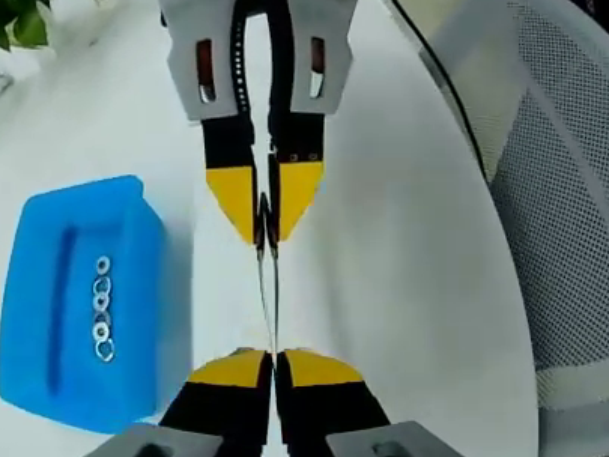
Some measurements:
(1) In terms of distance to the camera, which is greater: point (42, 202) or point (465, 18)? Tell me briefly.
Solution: The farther one is point (465, 18).
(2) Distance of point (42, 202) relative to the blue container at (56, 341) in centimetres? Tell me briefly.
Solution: They're about 11.6 centimetres apart.
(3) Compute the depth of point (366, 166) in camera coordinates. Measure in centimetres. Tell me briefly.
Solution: 25.2 centimetres.
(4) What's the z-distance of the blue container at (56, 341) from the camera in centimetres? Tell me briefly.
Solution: Roughly 18.6 centimetres from the viewpoint.
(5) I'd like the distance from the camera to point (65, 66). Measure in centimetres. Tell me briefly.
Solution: About 36.5 centimetres from the camera.
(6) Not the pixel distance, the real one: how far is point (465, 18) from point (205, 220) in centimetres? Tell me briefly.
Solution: It comes to 32.5 centimetres.
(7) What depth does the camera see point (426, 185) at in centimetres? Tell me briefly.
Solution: The depth is 24.2 centimetres.
